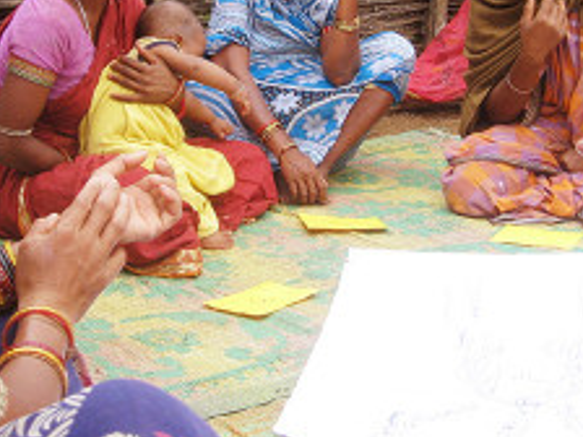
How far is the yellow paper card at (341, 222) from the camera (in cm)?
314.3
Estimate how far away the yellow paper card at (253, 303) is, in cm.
243.8
